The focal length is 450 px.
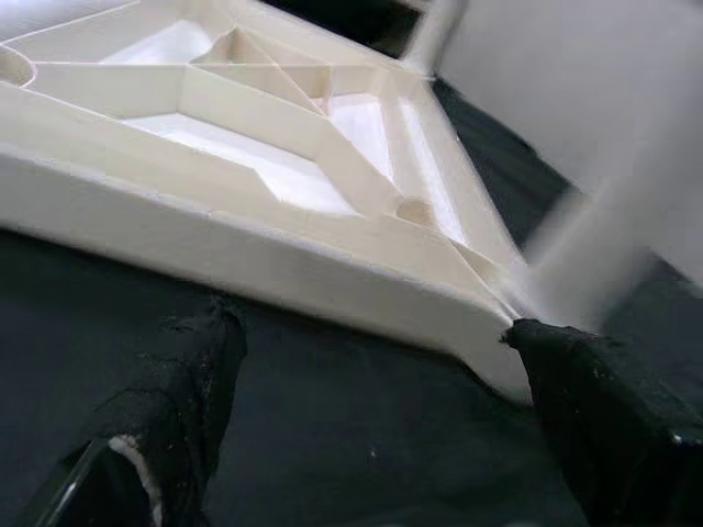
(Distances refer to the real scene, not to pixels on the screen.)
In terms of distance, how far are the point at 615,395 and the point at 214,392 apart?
6.5 centimetres

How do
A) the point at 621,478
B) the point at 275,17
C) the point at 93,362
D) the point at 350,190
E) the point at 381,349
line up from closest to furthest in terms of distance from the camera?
the point at 621,478 → the point at 93,362 → the point at 381,349 → the point at 350,190 → the point at 275,17

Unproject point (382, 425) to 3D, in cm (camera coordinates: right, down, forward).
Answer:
(1.0, 5.9, 16.7)

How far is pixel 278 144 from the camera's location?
0.280m

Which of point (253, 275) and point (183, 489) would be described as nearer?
point (183, 489)

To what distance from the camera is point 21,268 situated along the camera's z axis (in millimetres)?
151

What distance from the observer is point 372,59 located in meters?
0.472

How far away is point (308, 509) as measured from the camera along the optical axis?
0.133 m

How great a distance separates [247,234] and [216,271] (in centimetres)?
2.1

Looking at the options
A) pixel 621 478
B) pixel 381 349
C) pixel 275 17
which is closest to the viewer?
pixel 621 478

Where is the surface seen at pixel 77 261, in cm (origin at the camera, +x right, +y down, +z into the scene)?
(-10.1, -0.2, 16.1)

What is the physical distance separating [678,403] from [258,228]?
0.129 metres

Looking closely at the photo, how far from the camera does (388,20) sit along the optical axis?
2.643 feet

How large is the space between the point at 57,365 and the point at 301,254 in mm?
84

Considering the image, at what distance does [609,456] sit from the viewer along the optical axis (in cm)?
6.8

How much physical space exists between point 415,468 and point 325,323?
6.6cm

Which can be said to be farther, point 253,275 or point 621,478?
point 253,275

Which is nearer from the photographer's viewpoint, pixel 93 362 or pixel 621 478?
pixel 621 478

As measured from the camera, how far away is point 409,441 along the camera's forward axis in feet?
0.548

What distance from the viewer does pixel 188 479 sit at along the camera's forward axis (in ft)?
0.229

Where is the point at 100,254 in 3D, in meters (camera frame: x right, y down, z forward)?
(-0.094, -0.005, 0.165)

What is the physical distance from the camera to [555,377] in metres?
0.084

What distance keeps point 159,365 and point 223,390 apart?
0.063 ft
